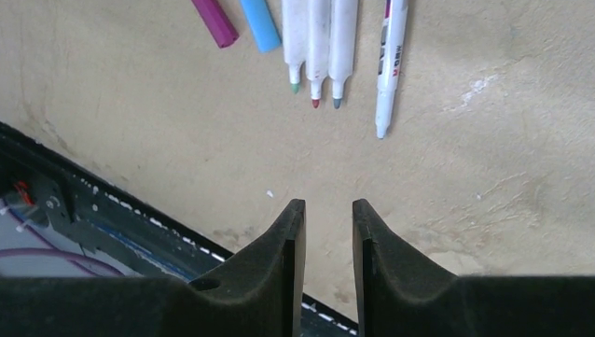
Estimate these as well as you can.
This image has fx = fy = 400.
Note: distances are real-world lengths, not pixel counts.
**Question:** how far away is pixel (21, 233) from pixel (58, 245)
**Answer:** Roughly 3 inches in a straight line.

**Question:** how far away is pixel (163, 217) from pixel (338, 78)
**Answer:** Roughly 10 inches in a straight line.

**Question:** how far away is pixel (270, 321) from pixel (429, 229)
**Answer:** Roughly 8 inches in a straight line.

**Question:** the depth at pixel (270, 321)?
**Answer:** Looks like 3 inches.

**Question:** Seen from the camera, which is farther off, pixel (21, 233) or pixel (338, 78)?
**Answer:** That would be pixel (21, 233).

**Question:** What's the distance to pixel (163, 217) from the camera position?
**Answer:** The depth is 16 inches.

**Question:** Could you check if pixel (211, 63) is closer to the camera than 4.1 inches? Return a boolean.
**Answer:** false

**Question:** Check whether the distance from the camera to pixel (58, 245) is below 16 inches. Return a boolean.
**Answer:** false

